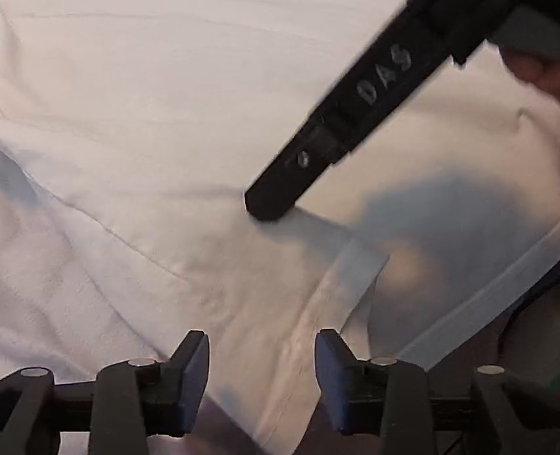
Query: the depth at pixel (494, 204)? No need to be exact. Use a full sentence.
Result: Pixel (494, 204) sits 28 centimeters from the camera.
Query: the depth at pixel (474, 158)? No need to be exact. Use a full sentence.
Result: Pixel (474, 158) sits 30 centimeters from the camera.
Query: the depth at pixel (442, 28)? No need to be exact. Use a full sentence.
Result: Pixel (442, 28) sits 12 centimeters from the camera.
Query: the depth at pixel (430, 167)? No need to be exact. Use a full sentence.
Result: Pixel (430, 167) sits 29 centimeters from the camera.
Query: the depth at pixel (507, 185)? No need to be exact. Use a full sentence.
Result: Pixel (507, 185) sits 29 centimeters from the camera.
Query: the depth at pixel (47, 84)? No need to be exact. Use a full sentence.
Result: Pixel (47, 84) sits 33 centimeters from the camera.
